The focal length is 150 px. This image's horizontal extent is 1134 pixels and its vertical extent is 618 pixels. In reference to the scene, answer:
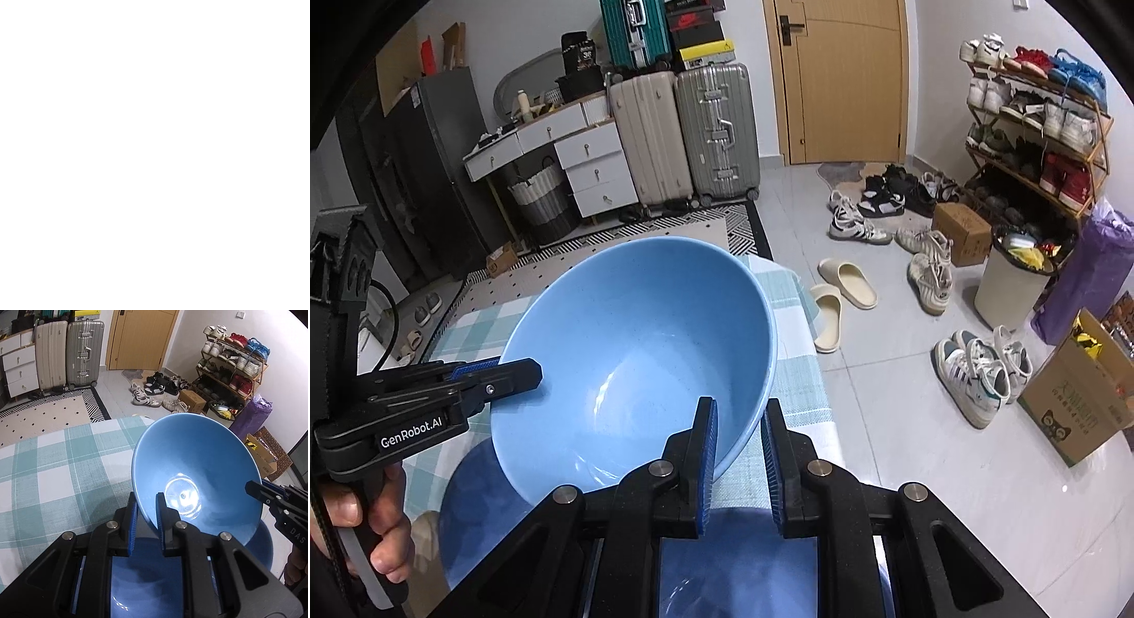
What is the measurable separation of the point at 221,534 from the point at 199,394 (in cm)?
191.1

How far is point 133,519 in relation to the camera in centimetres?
9.1

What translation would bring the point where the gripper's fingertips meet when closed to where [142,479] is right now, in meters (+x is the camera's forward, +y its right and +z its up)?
(0.032, -0.006, 0.012)

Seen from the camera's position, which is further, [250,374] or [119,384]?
[119,384]

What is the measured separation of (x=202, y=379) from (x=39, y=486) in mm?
2055

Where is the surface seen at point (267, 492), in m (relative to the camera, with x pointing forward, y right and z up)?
(0.156, 0.161, -0.042)

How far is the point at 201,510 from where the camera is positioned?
0.723ft

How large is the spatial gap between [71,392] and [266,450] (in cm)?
215.6

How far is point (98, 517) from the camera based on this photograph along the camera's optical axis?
26.4 cm

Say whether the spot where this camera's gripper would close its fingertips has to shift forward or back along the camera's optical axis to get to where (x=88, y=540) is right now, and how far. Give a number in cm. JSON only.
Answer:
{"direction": "back", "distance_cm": 6.4}

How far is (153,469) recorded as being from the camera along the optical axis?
0.189m

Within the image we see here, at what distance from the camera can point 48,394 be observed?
4.025 feet

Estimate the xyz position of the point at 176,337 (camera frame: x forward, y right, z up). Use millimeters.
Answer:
(1841, 459, 2263)

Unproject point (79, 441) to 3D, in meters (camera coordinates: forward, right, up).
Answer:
(0.362, -0.207, 0.063)

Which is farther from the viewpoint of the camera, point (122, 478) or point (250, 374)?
point (250, 374)

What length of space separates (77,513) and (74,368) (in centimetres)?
167.4

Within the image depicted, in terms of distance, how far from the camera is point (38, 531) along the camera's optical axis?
0.200 meters

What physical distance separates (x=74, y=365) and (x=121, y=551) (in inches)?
70.90

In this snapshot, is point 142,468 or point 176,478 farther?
point 176,478

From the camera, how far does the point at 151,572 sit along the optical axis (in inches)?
8.18

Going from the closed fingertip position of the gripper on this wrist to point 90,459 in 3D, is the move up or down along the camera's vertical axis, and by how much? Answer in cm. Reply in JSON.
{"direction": "up", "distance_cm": 3.9}

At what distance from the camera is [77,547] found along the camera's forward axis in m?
0.061

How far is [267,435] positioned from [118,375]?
227.2 cm

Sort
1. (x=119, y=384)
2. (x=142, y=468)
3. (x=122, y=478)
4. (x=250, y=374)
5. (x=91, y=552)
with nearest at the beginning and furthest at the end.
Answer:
(x=91, y=552), (x=142, y=468), (x=122, y=478), (x=250, y=374), (x=119, y=384)

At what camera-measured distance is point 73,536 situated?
6.4 cm

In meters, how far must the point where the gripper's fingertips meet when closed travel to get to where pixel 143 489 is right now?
0.029

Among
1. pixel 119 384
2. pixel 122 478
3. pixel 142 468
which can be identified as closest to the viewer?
pixel 142 468
